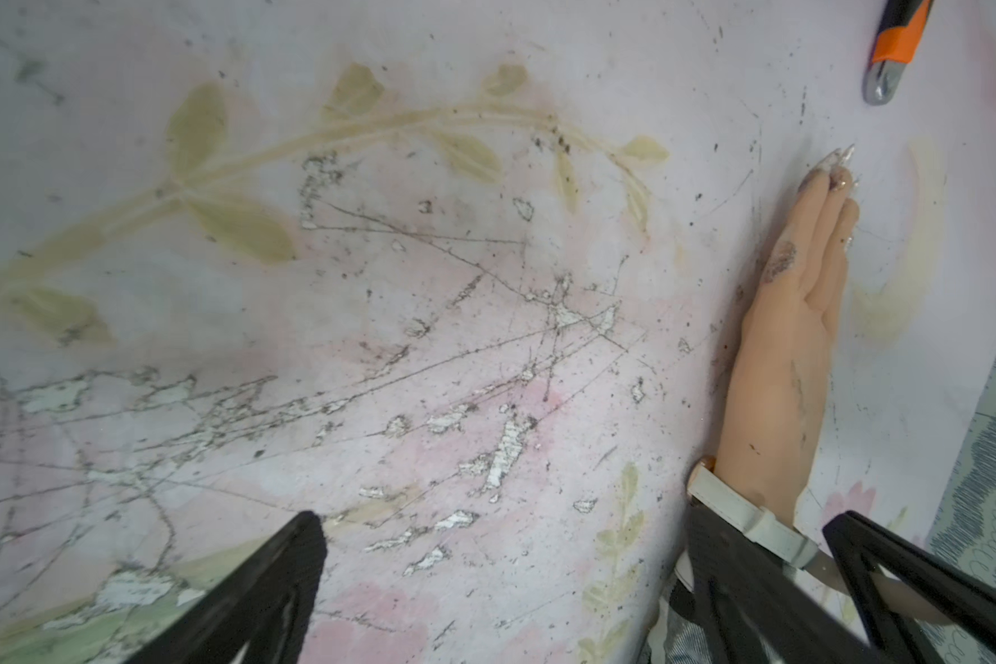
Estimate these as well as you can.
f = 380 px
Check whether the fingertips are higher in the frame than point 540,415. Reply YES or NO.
NO
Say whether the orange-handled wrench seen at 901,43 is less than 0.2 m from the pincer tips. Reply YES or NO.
NO
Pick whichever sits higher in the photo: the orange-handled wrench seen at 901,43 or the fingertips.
the orange-handled wrench seen at 901,43
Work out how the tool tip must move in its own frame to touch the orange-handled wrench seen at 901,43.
right: 0.245 m / up: 0.125 m / forward: 0.217 m
